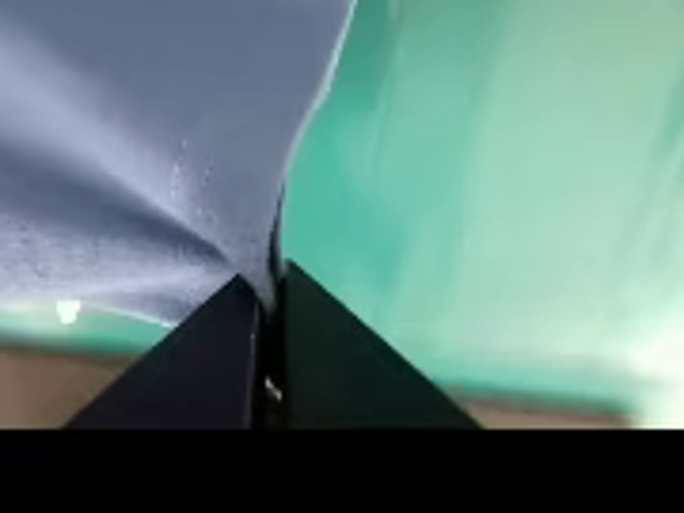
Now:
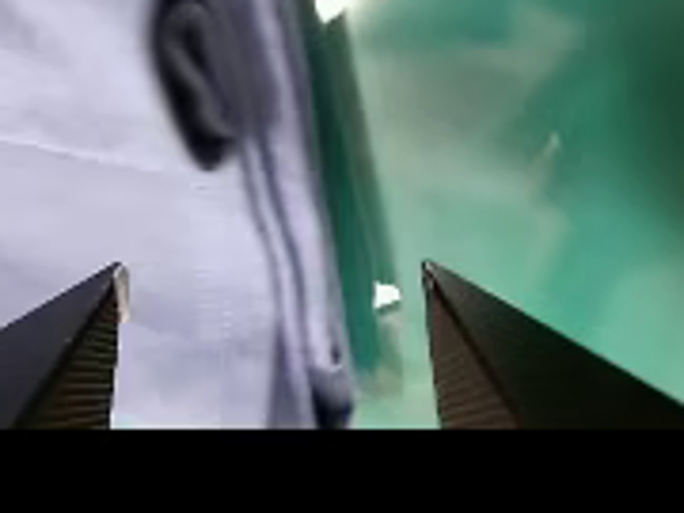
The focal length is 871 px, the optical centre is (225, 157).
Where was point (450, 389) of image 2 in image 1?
on the gripper
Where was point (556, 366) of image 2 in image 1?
on the gripper
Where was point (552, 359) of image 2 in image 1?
on the gripper
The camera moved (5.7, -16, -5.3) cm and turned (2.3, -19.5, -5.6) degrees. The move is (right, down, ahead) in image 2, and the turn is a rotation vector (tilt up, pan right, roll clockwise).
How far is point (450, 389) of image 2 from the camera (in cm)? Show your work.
In image 1: it moves with the camera, so can't triangulate
Depth by eye ≈ 16.0 cm
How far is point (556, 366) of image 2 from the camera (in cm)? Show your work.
In image 1: it moves with the camera, so can't triangulate
Depth by eye ≈ 12.5 cm
